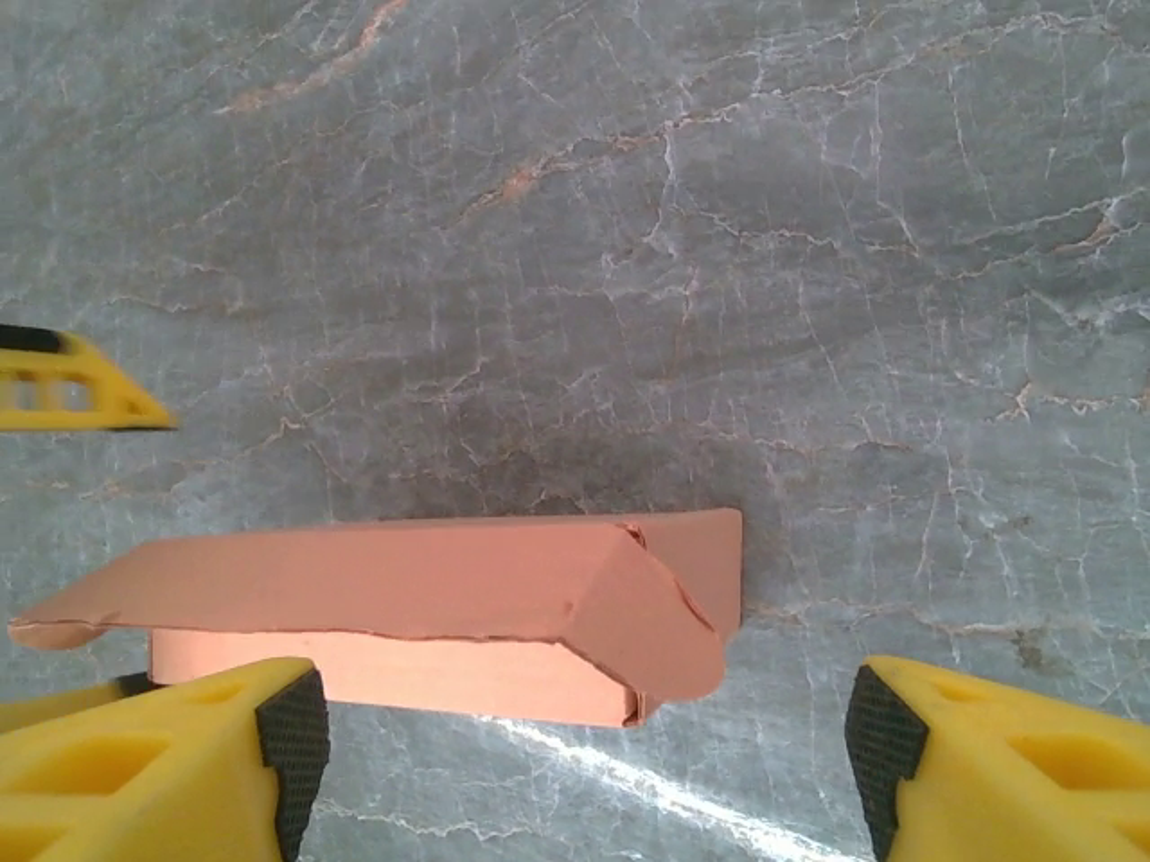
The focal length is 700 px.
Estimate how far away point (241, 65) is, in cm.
34.7
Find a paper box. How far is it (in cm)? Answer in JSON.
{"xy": [584, 618], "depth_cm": 13.2}
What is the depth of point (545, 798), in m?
0.258
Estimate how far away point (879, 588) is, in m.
0.218
